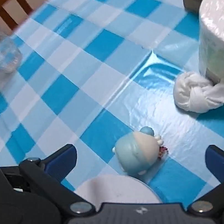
the small plush toy located at (135, 158) measured width: 52 mm.
closer to camera (the desk located at (102, 50) vs the small plush toy located at (135, 158)): The small plush toy.
camera-to-white-lidded jar located at (116, 188) distance: 167 mm.
